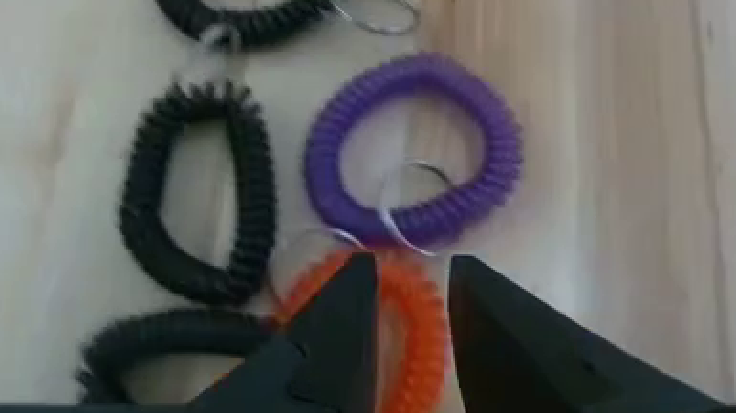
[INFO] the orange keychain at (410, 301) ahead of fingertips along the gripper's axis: 3 centimeters
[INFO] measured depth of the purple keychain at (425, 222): 15 centimeters
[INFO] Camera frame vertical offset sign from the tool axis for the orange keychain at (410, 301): down
